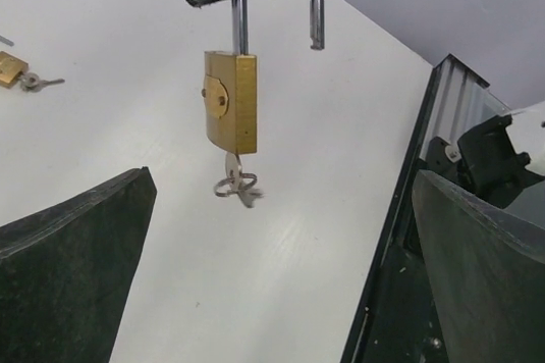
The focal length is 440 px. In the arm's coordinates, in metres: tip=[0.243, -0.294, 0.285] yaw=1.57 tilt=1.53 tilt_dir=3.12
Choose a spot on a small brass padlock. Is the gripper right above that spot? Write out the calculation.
Small brass padlock: pixel (232, 102)
Where the gripper would land: (143, 333)
Error right in the picture: about -0.025 m (measured parallel to the ground, though from here the point appears right of the landing spot)
Error up in the picture: about 0.013 m
Picture right, in the arm's axes = (cos(yaw), sin(yaw)) = (cos(1.57), sin(1.57)) = (0.001, 1.000)
Picture up, in the arm's axes = (-sin(yaw), cos(yaw)) = (-1.000, 0.001)
Move = error right * picture right + error up * picture up = -0.025 * (0.001, 1.000) + 0.013 * (-1.000, 0.001) = (-0.013, -0.025) m
Goal = tip + move = (0.243, -0.294) + (-0.013, -0.025) = (0.230, -0.319) m
Length of the move = sqrt((-0.013)^2 + (-0.025)^2) = 0.028 m
Lined up (within 0.02 m)? 0.028 >= 0.02, so no
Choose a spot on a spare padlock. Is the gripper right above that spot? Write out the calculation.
Spare padlock: pixel (2, 66)
Where the gripper would land: (143, 333)
Error right in the picture: about -0.175 m
Error up in the picture: about 0.205 m
Picture right, in the arm's axes = (cos(yaw), sin(yaw)) = (cos(1.57), sin(1.57)) = (0.001, 1.000)
Picture up, in the arm's axes = (-sin(yaw), cos(yaw)) = (-1.000, 0.001)
Move = error right * picture right + error up * picture up = -0.175 * (0.001, 1.000) + 0.205 * (-1.000, 0.001) = (-0.205, -0.175) m
Goal = tip + move = (0.243, -0.294) + (-0.205, -0.175) = (0.038, -0.469) m
Length of the move = sqrt((-0.205)^2 + (-0.175)^2) = 0.270 m
Lined up (within 0.02 m)? 0.270 >= 0.02, so no
